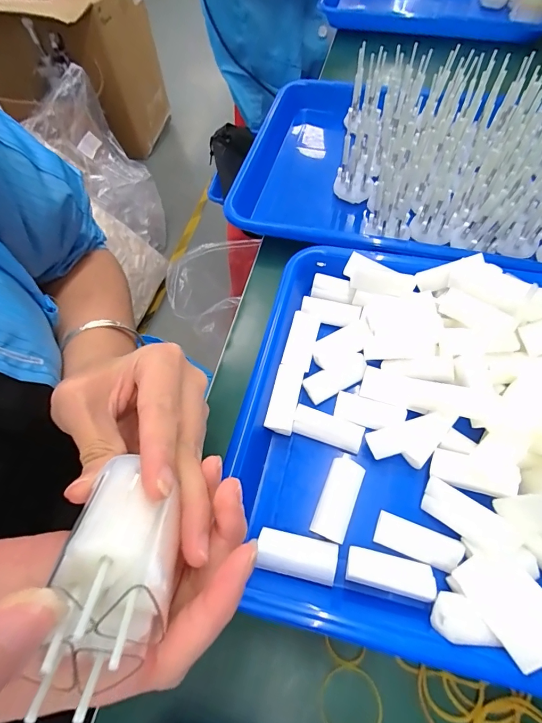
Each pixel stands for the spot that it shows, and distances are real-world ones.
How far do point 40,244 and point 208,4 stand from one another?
40.00 inches

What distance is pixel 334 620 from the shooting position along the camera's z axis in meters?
0.184

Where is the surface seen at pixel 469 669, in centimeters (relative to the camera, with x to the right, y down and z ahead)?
(9.1, 14.0, 16.8)

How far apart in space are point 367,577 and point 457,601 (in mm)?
46

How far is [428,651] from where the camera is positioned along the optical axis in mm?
172

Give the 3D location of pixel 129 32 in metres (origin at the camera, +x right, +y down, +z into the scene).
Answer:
(-0.503, -1.185, 1.351)

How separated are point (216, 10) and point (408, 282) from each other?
41.08 inches

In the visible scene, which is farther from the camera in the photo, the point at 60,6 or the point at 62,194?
the point at 60,6

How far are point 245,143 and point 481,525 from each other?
830 millimetres

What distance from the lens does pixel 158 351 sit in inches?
7.54

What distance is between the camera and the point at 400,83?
14.64 inches

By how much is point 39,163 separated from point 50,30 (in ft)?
4.715

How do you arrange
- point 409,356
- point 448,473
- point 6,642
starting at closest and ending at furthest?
point 6,642 < point 448,473 < point 409,356

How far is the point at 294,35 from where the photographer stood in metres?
0.846

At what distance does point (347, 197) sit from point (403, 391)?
21.2 cm

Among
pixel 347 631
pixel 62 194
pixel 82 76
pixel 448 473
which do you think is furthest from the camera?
pixel 82 76

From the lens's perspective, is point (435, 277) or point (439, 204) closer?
point (435, 277)

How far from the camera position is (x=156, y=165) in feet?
6.655

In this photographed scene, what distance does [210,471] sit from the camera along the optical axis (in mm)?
168

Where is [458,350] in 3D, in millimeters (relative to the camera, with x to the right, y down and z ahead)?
(123, -7, 237)

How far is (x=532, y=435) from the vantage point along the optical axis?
7.61 inches

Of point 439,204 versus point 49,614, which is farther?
point 439,204

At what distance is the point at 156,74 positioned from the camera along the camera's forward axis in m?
1.587
